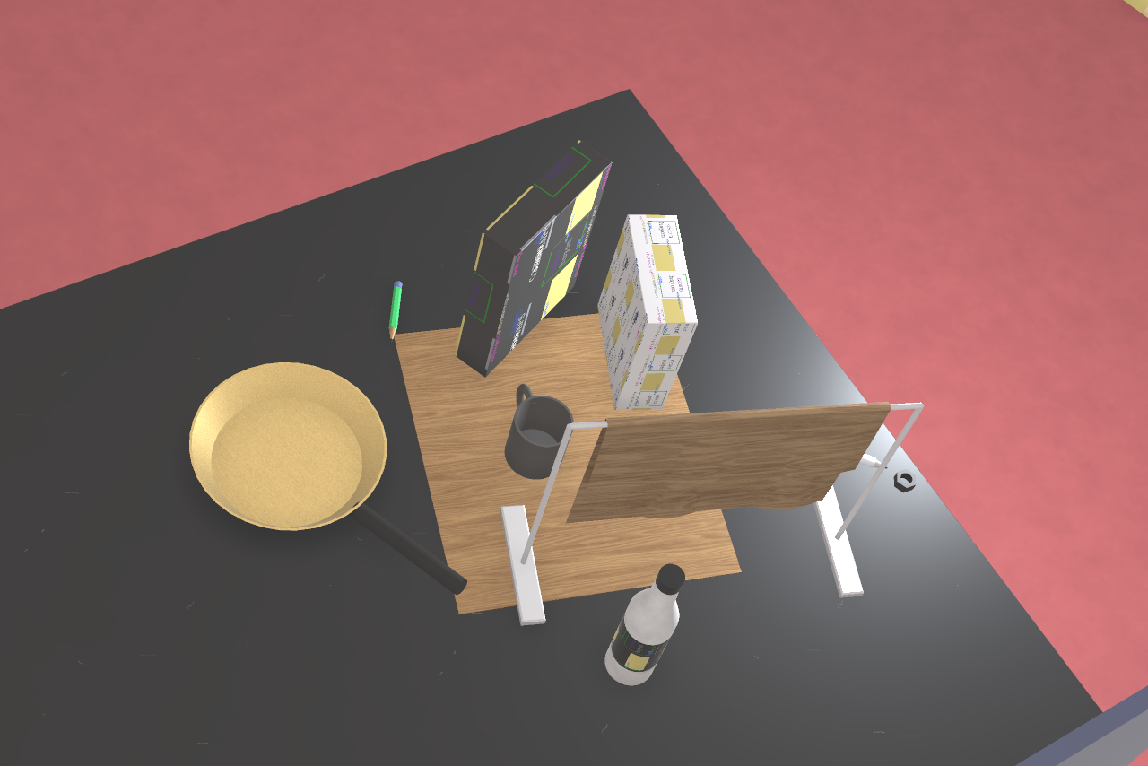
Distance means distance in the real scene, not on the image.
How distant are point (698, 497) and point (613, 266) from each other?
0.37 meters

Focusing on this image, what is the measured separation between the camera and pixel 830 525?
7.694 feet

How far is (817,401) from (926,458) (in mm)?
1126

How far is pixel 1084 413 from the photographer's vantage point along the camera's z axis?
3.66m

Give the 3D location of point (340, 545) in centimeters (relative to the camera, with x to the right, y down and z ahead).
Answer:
(-28.5, 19.8, 221.6)

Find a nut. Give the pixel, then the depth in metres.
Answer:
(908, 477), 2.417 metres

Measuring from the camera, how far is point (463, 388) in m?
2.37

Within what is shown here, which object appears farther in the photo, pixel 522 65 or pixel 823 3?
pixel 823 3

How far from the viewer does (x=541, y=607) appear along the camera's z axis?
220.4 cm

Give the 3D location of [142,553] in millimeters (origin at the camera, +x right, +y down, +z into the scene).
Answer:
(-513, 203, 2162)

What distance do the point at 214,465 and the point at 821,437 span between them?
744mm

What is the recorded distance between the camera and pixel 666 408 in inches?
94.97

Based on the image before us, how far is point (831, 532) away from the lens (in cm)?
233.9

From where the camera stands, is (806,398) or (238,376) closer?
(238,376)

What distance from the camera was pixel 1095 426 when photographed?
364.7 centimetres

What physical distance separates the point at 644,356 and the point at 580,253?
20.1 centimetres

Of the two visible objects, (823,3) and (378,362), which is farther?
(823,3)

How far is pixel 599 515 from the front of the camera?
7.161 ft
